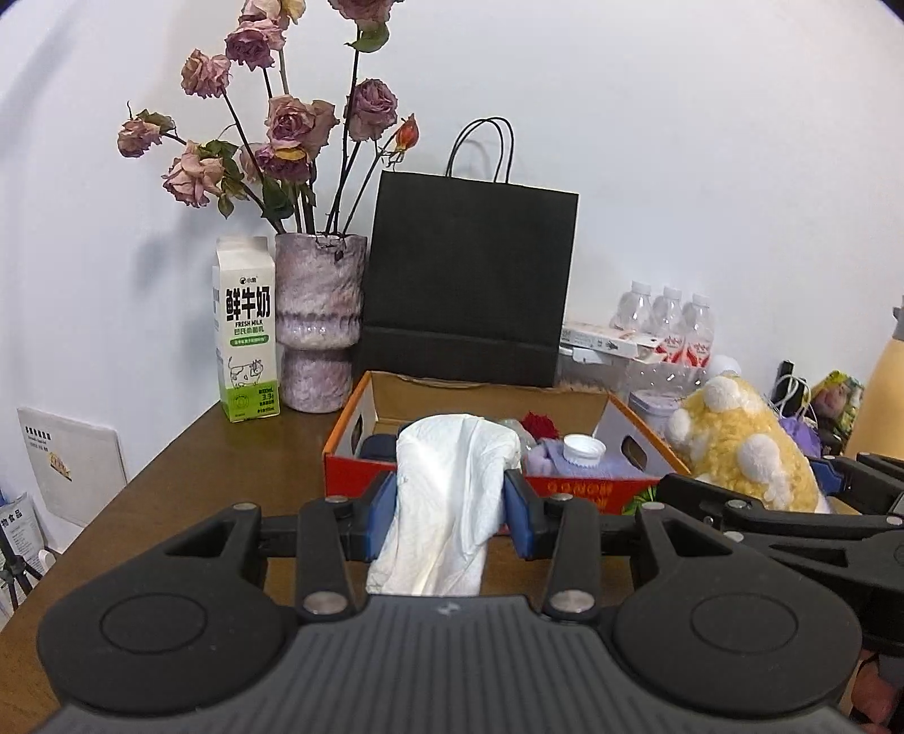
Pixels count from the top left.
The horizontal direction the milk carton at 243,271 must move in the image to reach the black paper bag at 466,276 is right.
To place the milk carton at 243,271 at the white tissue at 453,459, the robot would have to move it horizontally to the right in the image.
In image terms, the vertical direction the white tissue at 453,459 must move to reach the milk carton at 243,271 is up.
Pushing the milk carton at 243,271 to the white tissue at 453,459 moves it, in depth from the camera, closer
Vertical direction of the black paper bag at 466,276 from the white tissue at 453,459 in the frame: up
